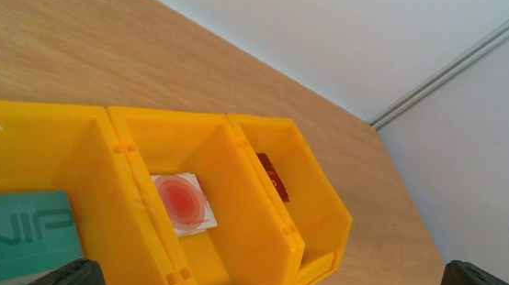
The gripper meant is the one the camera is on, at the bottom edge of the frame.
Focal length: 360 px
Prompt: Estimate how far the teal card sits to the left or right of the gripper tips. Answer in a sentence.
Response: With respect to the gripper tips, the lateral displacement of the teal card is 148mm to the left.

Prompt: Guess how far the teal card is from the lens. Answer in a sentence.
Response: The picture puts the teal card at a depth of 216mm.

